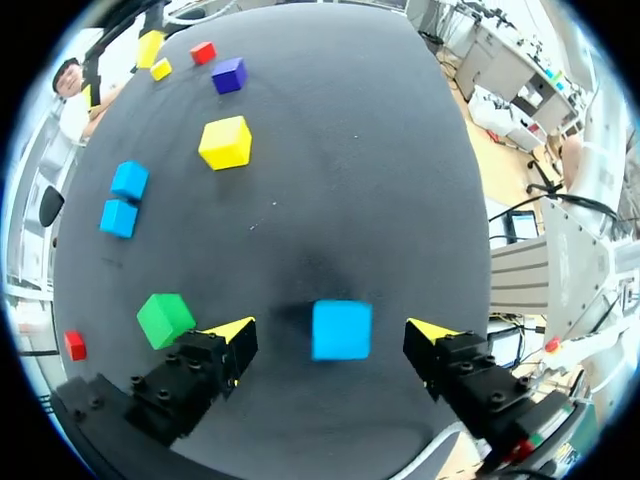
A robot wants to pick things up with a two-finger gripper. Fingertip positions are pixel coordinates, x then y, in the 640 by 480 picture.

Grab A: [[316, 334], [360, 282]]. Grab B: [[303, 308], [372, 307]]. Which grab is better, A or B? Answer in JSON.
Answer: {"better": "B", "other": "finger_hits_object"}

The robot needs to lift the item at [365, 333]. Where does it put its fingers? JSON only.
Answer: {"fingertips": [[296, 323], [378, 323]]}

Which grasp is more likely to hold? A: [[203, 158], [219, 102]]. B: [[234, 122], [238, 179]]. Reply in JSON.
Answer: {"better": "B", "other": "finger_hits_object"}

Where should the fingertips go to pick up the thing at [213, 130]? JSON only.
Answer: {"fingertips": [[188, 169], [278, 134]]}

